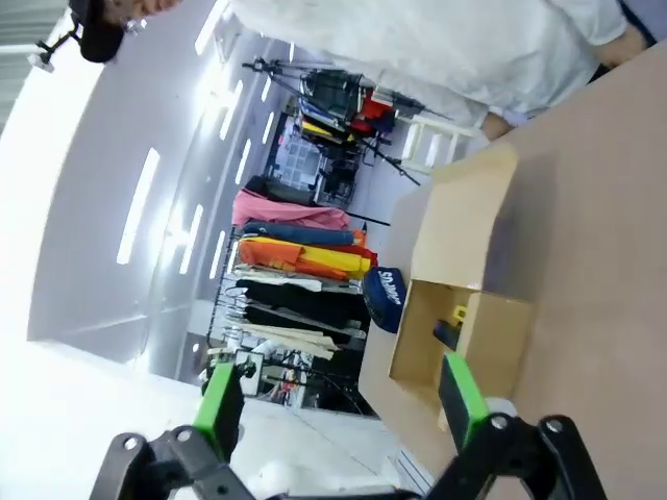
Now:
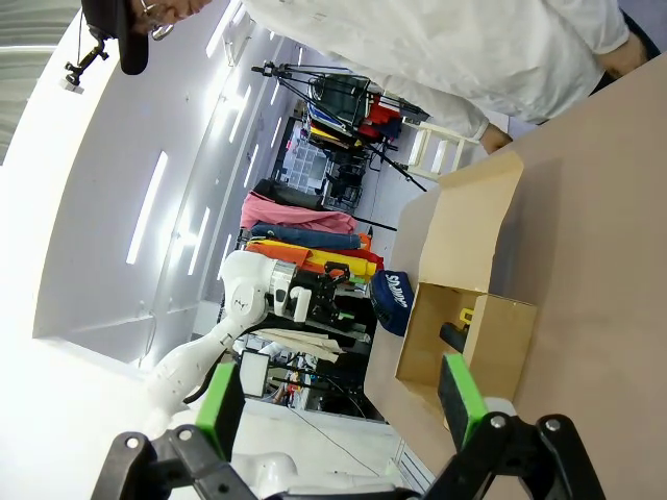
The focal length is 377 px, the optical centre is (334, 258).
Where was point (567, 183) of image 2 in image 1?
[562, 177]
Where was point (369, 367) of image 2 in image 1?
[363, 364]
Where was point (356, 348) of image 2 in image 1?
[352, 345]
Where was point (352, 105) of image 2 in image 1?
[344, 100]
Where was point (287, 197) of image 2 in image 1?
[279, 193]
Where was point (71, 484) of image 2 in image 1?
[68, 487]
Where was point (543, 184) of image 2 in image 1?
[538, 178]
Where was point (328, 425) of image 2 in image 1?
[325, 423]
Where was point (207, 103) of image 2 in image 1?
[198, 100]
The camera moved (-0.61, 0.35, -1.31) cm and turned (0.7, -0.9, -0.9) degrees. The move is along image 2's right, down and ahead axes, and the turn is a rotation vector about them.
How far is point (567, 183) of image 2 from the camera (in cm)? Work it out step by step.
In image 1: (562, 177)
Lens distortion: too large to triangulate
Depth ≈ 43.0 cm
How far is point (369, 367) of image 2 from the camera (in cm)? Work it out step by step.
In image 1: (363, 364)
Lens distortion: small
Without the rotation = (363, 364) rotated by (-0.7, 0.9, 0.9) degrees = (367, 370)
Parallax in y = 370 − 367 = 3 px, too small to triangulate
Depth ≈ 110.5 cm
